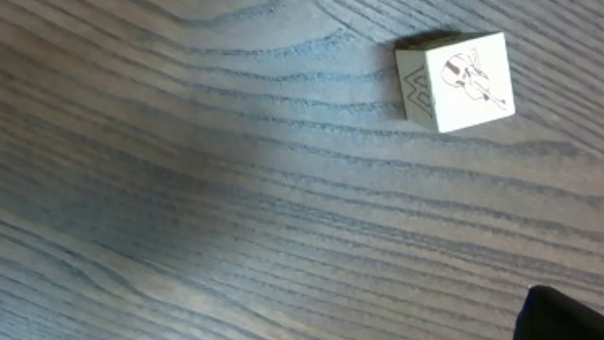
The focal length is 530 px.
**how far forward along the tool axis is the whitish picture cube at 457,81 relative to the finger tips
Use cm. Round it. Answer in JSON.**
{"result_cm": 11}

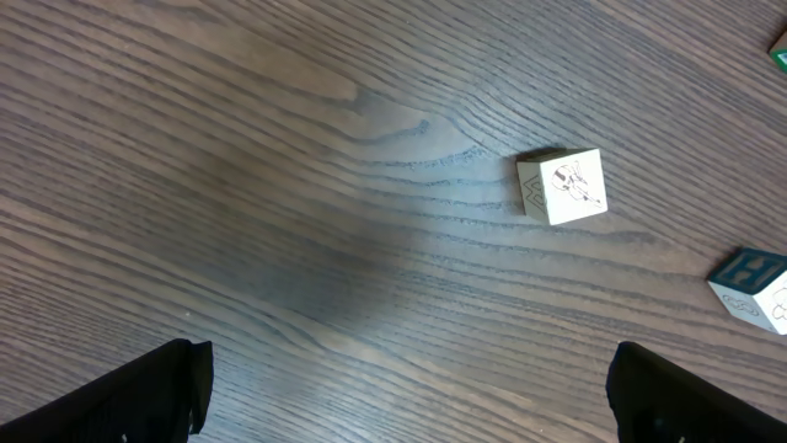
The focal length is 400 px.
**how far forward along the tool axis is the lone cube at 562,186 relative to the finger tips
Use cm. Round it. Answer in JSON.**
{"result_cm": 11}

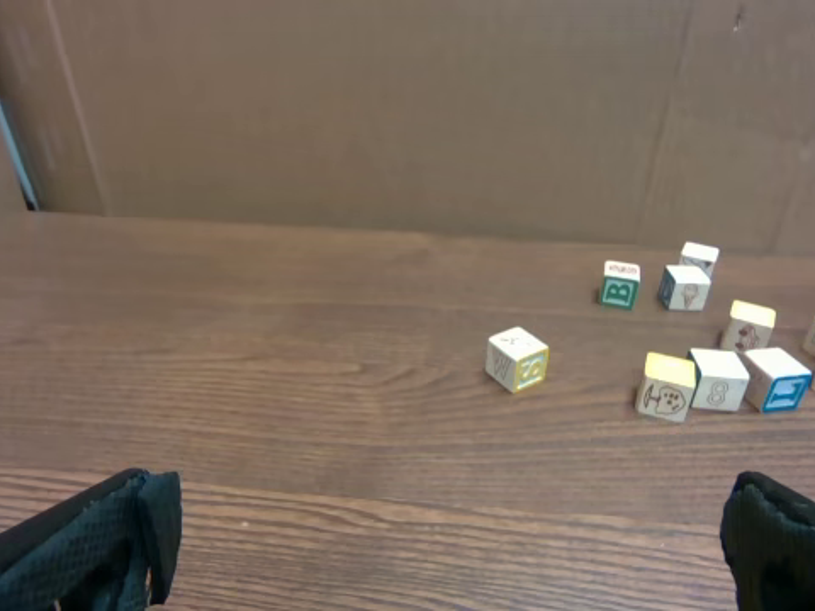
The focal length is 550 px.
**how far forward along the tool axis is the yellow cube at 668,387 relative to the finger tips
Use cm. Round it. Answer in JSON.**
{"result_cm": 22}

